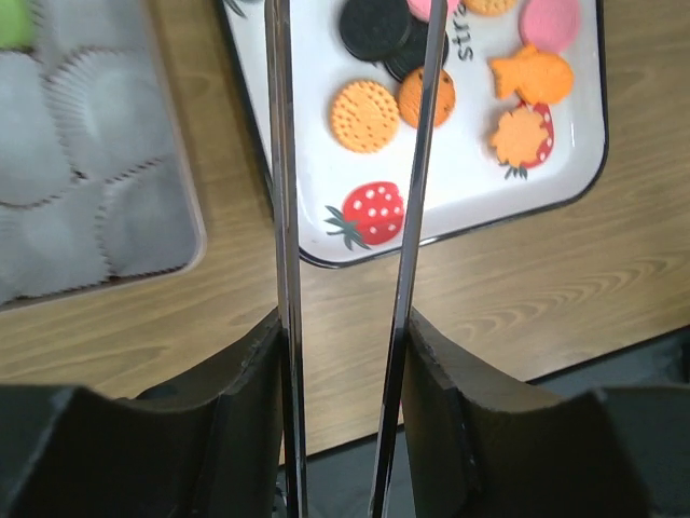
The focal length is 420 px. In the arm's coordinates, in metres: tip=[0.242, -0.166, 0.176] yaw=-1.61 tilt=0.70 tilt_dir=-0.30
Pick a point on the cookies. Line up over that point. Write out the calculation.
Cookies: pixel (363, 116)
Where the gripper would land: (300, 242)
Offset right in the image: about 0.045 m
Offset up in the image: about 0.086 m
Image right, in the arm's axes = (cos(yaw), sin(yaw)) = (cos(-1.61), sin(-1.61)) = (-0.039, -0.999)
Image up, in the arm's axes = (-sin(yaw), cos(yaw)) = (0.999, -0.039)
Move = offset right * image right + offset up * image up = 0.045 * (-0.039, -0.999) + 0.086 * (0.999, -0.039) = (0.084, -0.048) m
New position = tip + move = (0.242, -0.166) + (0.084, -0.048) = (0.326, -0.214) m
Length of the move = sqrt(0.084^2 + (-0.048)^2) = 0.097 m
Lined up before moving (within 0.02 m)? 0.097 >= 0.02, so no
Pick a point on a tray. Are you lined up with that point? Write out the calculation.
Tray: pixel (474, 189)
Where the gripper would land: (300, 242)
Offset right in the image: about 0.137 m
Offset up in the image: about 0.034 m
Image right, in the arm's axes = (cos(yaw), sin(yaw)) = (cos(-1.61), sin(-1.61)) = (-0.039, -0.999)
Image up, in the arm's axes = (-sin(yaw), cos(yaw)) = (0.999, -0.039)
Move = offset right * image right + offset up * image up = 0.137 * (-0.039, -0.999) + 0.034 * (0.999, -0.039) = (0.029, -0.138) m
New position = tip + move = (0.242, -0.166) + (0.029, -0.138) = (0.271, -0.304) m
Length of the move = sqrt(0.029^2 + (-0.138)^2) = 0.141 m
Lined up (within 0.02 m)? 0.141 >= 0.02, so no
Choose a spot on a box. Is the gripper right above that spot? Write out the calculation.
Box: pixel (65, 173)
Where the gripper would land: (300, 242)
Offset right in the image: about -0.136 m
Offset up in the image: about 0.050 m
Image right, in the arm's axes = (cos(yaw), sin(yaw)) = (cos(-1.61), sin(-1.61)) = (-0.039, -0.999)
Image up, in the arm's axes = (-sin(yaw), cos(yaw)) = (0.999, -0.039)
Move = offset right * image right + offset up * image up = -0.136 * (-0.039, -0.999) + 0.050 * (0.999, -0.039) = (0.055, 0.134) m
New position = tip + move = (0.242, -0.166) + (0.055, 0.134) = (0.297, -0.032) m
Length of the move = sqrt(0.055^2 + 0.134^2) = 0.145 m
Lined up (within 0.02 m)? 0.145 >= 0.02, so no
